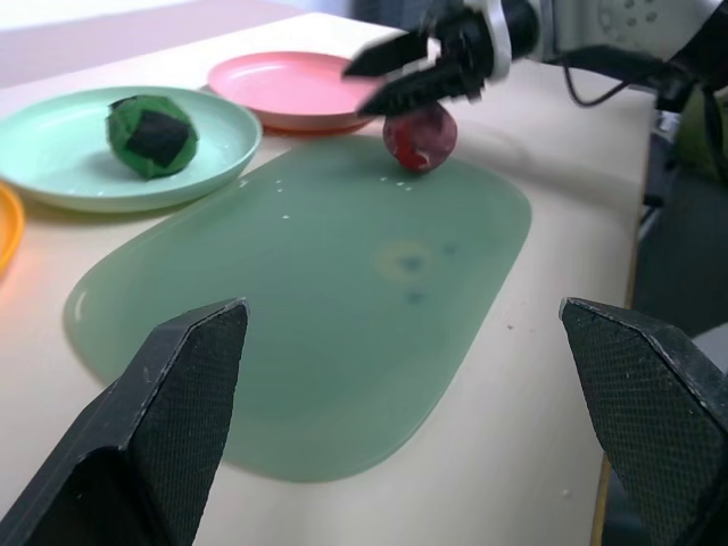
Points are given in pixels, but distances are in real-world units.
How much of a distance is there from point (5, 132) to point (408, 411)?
1.185 feet

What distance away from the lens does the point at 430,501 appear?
176 millimetres

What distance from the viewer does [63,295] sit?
9.45 inches

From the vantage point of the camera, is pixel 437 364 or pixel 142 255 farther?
pixel 142 255

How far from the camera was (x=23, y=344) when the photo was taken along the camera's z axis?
21.3 cm

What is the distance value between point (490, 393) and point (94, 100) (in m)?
0.405

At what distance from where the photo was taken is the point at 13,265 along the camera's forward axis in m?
0.254

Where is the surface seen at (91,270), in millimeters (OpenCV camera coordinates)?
(-156, -3, 255)

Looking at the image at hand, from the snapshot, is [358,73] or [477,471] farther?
[358,73]

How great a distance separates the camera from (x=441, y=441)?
7.69 inches

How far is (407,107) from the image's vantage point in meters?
0.330

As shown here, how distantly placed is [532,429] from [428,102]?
236mm

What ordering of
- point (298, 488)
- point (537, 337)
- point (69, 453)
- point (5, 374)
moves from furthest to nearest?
point (537, 337) → point (5, 374) → point (298, 488) → point (69, 453)

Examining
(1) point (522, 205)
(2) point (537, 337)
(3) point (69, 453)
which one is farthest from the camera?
(1) point (522, 205)

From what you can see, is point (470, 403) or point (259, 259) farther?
point (259, 259)

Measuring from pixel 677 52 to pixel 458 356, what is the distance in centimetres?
27.4

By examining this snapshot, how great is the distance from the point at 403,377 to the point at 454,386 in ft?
0.083

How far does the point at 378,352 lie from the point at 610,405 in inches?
6.01

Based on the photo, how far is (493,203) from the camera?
35.2cm

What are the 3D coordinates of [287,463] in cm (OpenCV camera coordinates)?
(-3.1, 7.6, 18.1)

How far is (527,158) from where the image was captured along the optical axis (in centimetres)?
42.3

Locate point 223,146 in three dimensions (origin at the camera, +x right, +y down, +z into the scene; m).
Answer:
(-0.118, -0.108, 0.375)

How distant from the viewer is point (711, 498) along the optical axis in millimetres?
60
